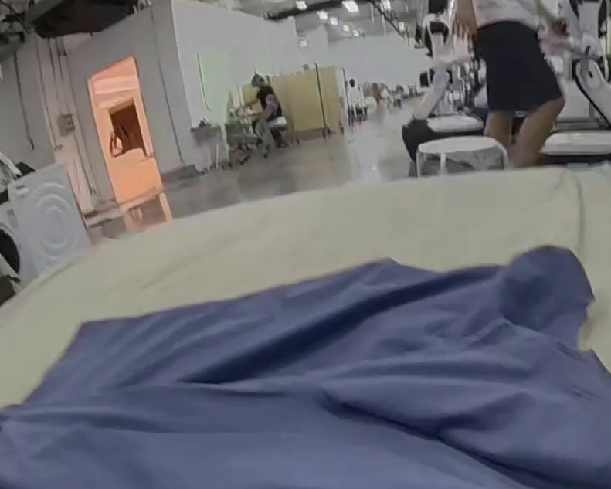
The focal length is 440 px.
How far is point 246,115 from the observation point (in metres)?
7.733

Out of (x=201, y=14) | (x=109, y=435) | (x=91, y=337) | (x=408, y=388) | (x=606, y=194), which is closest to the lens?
(x=408, y=388)

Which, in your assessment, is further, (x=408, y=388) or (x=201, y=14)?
(x=201, y=14)

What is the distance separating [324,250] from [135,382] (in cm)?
32.9

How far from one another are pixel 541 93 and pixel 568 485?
1.951 m

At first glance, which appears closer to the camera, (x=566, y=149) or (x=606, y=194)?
(x=606, y=194)

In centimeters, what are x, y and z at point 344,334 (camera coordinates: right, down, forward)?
(3.4, 7.8, 38.2)

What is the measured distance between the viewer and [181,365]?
0.420 meters

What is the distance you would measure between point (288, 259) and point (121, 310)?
27.7 centimetres

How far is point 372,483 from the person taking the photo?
21.8 cm

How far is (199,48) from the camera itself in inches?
293.73

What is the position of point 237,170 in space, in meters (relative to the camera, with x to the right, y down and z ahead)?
(-1.054, -1.120, 6.753)

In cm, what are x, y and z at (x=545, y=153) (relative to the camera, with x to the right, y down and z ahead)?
(127.8, -57.0, 219.8)

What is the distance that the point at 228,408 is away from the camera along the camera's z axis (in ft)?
1.085

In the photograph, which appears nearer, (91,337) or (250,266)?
(91,337)

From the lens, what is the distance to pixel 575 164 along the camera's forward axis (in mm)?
2098

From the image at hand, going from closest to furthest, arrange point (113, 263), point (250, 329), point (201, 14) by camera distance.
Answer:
point (250, 329) → point (113, 263) → point (201, 14)

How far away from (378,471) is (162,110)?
8016mm

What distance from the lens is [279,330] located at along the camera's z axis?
1.309ft

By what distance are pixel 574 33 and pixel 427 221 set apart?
2097 millimetres

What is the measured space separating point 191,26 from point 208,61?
728mm

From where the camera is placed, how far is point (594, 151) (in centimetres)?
202.8

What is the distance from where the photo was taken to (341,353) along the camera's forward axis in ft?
1.177
